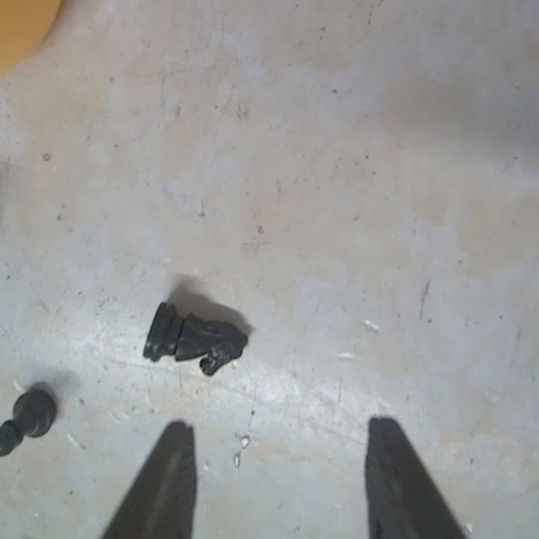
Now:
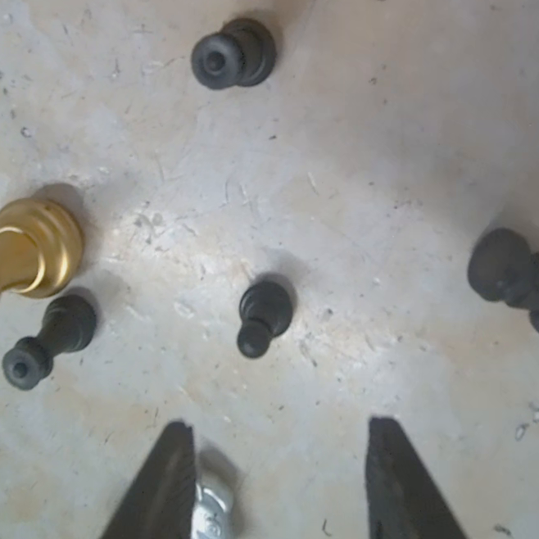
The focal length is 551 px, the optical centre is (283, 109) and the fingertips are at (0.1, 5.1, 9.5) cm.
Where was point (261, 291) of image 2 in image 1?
[26, 399]
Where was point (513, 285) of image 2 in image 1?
[163, 345]
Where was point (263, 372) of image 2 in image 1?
[50, 465]
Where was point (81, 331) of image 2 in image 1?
out of view
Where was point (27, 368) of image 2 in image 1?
out of view
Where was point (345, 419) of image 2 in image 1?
[116, 488]
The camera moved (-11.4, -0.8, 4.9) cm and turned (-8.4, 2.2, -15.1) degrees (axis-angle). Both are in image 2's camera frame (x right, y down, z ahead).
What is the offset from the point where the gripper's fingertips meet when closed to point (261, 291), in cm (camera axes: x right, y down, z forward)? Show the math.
Same point in image 1: (26, 399)
Lens distortion: small
Without the rotation = (26, 399) rotated by (8.4, -2.2, 15.1) degrees = (-40, 233)
Shift in x = -40 - 261 = -301 px
Pixels from centre = -40 - 283 = -323 px
Depth = (focal length * move right - pixels from centre * move ahead) / shift = (551 * (-11.4) - (-323) * 4.9) / (-301) = (-6281.4 - (-1582.7)) / (-301) = -4698.7 / (-301) = 15.6 cm
Right of the camera ≈ -0.6 cm
Down from the camera ≈ 4.8 cm
Offset = (right, down, depth) - fingertips = (-0.6, 4.8, 15.6) - (0.1, 5.1, 9.5) = (-0.7, -0.3, 6.1) cm
Is that point where the fingertips would close? no
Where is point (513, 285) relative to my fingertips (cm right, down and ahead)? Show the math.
Same point in image 1: (163, 345)
Lens distortion: small
Without the rotation = (163, 345) rotated by (8.4, -2.2, 15.1) degrees = (102, 217)
Shift in x = 102 - 513 = -411 px
Pixels from centre = 102 - 283 = -181 px
Depth = (focal length * move right - pixels from centre * move ahead) / shift = (551 * (-11.4) - (-181) * 4.9) / (-411) = (-6281.4 - (-886.9)) / (-411) = -5394.5 / (-411) = 13.1 cm
Right of the camera ≈ 5.5 cm
Down from the camera ≈ 3.9 cm
Offset = (right, down, depth) - fingertips = (5.5, 3.9, 13.1) - (0.1, 5.1, 9.5) = (5.4, -1.2, 3.6) cm
Is that point where the fingertips would close? no
